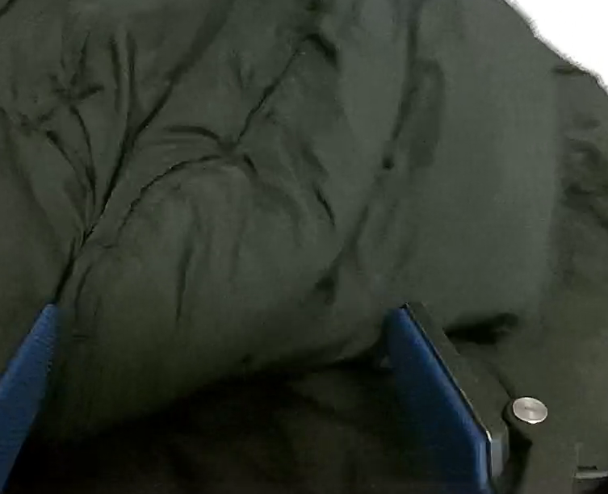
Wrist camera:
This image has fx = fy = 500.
The depth at the spot at pixel (392, 282) is 132 millimeters.
The spot at pixel (254, 271) appears at a camera distance of 112 millimeters.
The actual distance between the spot at pixel (506, 162) and the spot at pixel (499, 101) is close to 22 millimeters.
In this image, the depth of the spot at pixel (459, 264) is roughly 134 millimeters.
Between the spot at pixel (392, 282) and the spot at pixel (254, 271), the distance is 40 millimeters.
A straight line from the spot at pixel (459, 264) to the spot at pixel (484, 148) would be 37 millimeters long.
